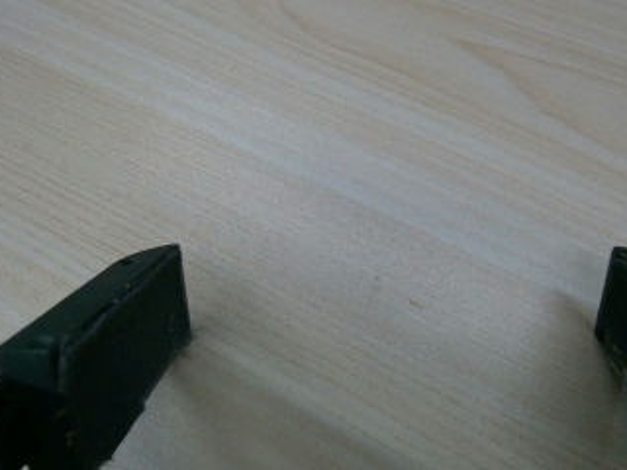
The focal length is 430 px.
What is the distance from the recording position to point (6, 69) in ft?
0.483

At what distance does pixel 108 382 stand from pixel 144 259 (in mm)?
23

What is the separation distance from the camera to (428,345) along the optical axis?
0.097 m

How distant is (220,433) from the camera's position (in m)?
0.093

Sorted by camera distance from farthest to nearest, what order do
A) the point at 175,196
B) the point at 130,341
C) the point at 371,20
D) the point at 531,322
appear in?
the point at 371,20 > the point at 175,196 > the point at 531,322 > the point at 130,341

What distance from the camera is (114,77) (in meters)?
0.142

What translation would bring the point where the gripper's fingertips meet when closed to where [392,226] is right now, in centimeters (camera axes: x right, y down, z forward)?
(0.2, -1.1, 0.0)

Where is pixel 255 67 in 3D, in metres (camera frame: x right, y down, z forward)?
(-0.018, -0.054, 0.140)

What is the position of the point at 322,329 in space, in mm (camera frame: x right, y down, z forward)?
(2, 22, 101)

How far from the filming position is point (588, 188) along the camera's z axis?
0.111 meters

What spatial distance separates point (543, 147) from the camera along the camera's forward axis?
118mm

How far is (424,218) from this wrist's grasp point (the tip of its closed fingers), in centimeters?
1.6

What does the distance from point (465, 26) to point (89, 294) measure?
0.140 meters

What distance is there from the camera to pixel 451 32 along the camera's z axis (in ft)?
0.463

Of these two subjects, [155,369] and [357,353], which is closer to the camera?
[155,369]

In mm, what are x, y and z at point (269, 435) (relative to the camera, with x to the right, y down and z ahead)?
(-9, 43, 92)

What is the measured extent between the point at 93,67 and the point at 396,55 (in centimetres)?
9.9

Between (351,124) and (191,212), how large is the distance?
0.053 meters

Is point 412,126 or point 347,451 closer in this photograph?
point 347,451

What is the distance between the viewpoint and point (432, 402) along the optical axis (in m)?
0.092

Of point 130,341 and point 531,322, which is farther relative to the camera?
point 531,322

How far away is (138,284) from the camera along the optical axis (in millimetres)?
73

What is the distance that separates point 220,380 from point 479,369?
5.9 centimetres

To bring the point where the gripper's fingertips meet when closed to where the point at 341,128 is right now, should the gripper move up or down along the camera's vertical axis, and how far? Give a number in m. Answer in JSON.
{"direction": "up", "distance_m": 0.040}

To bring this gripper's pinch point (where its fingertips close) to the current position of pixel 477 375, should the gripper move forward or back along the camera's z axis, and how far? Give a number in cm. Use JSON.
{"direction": "back", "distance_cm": 1.8}

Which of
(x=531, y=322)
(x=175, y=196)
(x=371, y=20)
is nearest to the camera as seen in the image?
(x=531, y=322)

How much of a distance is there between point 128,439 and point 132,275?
43 mm
